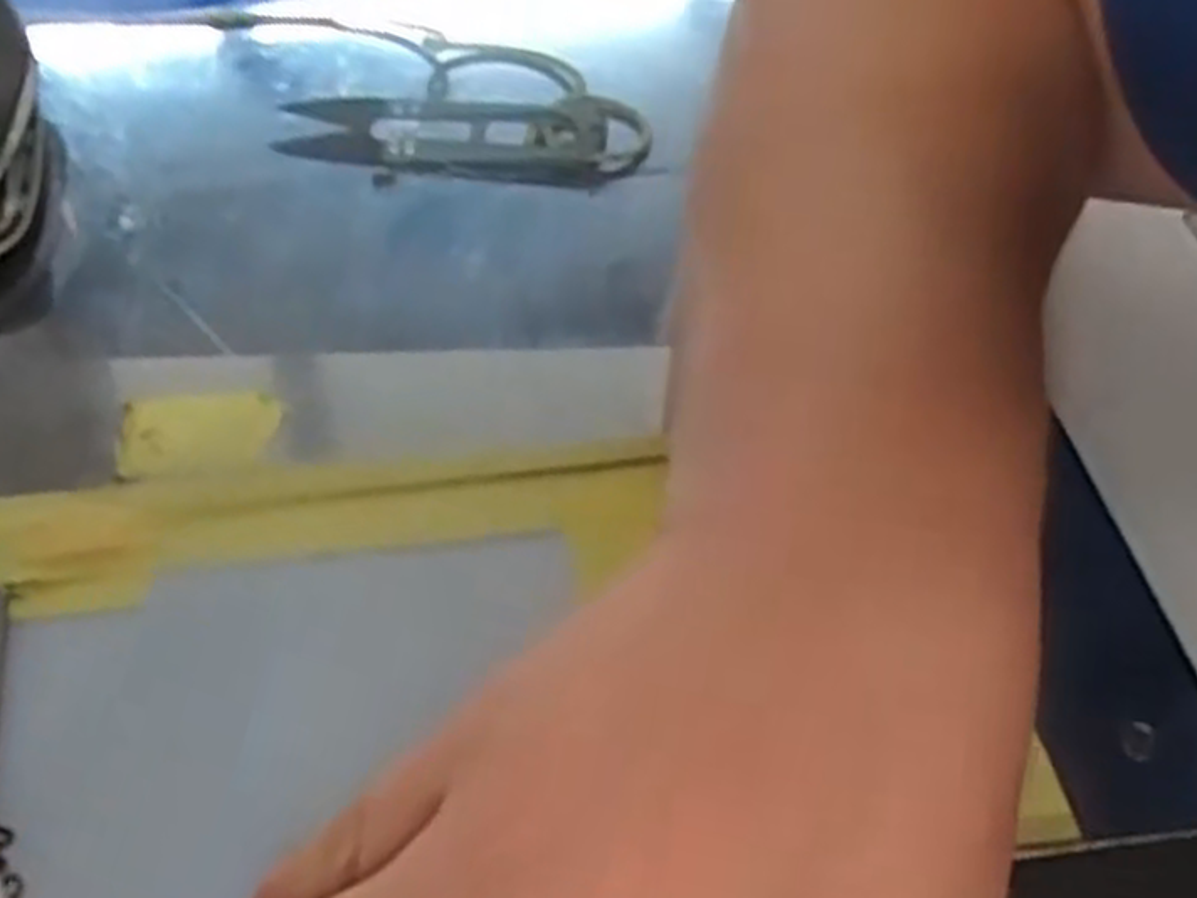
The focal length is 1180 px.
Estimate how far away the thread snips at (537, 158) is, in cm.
37.4
